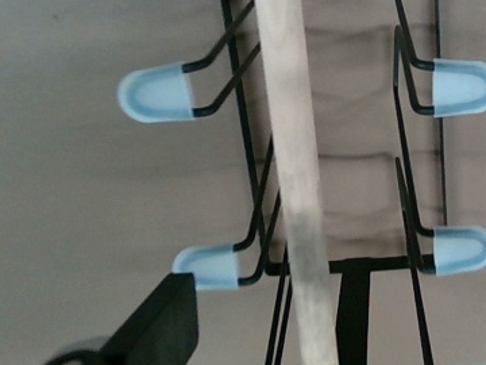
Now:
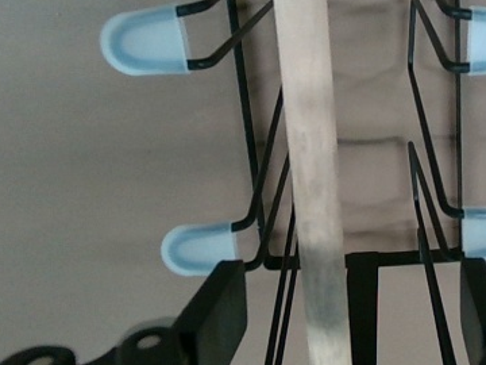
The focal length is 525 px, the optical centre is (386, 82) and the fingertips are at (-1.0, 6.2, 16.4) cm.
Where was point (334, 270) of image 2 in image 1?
[320, 286]
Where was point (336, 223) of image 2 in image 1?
[321, 247]
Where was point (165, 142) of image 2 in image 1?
[170, 161]
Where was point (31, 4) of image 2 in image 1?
[46, 37]
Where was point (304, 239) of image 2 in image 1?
[294, 261]
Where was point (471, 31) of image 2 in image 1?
[435, 80]
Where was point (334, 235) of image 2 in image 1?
[319, 257]
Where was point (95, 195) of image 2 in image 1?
[105, 209]
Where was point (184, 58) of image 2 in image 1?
[190, 107]
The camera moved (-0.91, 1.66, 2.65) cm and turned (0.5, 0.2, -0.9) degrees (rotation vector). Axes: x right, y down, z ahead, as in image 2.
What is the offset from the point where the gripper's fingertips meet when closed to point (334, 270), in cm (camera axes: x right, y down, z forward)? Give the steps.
Match in image 1: (320, 286)
Lens distortion: small
With the camera's turn undone = (320, 286) rotated by (-0.5, -0.2, 0.9) degrees = (315, 290)
Disparity in y = 290 - 270 = 20 px
Pixels from centre = 290 - 82 = 208 px
Depth = (focal length * move down - pixels from centre * move ahead) / disparity = (525 * 1.66 - 208 * 2.65) / 20 = (871.5 - 551.2) / 20 = 320.3 / 20 = 16.0 cm
Right of the camera = (x - centre x) * depth / focal length = (334 - 386) * 16.0 / 525 = -1.6 cm
Down from the camera = (y - centre y) * depth / focal length = (270 - 82) * 16.0 / 525 = 5.7 cm
Offset = (right, down, depth) - fingertips = (-1.6, 5.7, 16.0) - (-1.0, 6.2, 16.4) = (-0.6, -0.5, -0.4) cm
Between the fingers? yes
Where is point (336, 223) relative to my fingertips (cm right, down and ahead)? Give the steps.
Match in image 1: (321, 247)
Lens distortion: small
With the camera's turn undone = (321, 247) rotated by (-0.5, -0.2, 0.9) degrees = (316, 251)
Disparity in y = 251 - 223 = 28 px
Pixels from centre = 251 - 82 = 169 px
Depth = (focal length * move down - pixels from centre * move ahead) / disparity = (525 * 1.66 - 169 * 2.65) / 28 = (871.5 - 447.85) / 28 = 423.65 / 28 = 15.1 cm
Right of the camera = (x - centre x) * depth / focal length = (336 - 386) * 15.1 / 525 = -1.4 cm
Down from the camera = (y - centre y) * depth / focal length = (223 - 82) * 15.1 / 525 = 4.1 cm
Offset = (right, down, depth) - fingertips = (-1.4, 4.1, 15.1) - (-1.0, 6.2, 16.4) = (-0.4, -2.1, -1.3) cm
Between the fingers? no
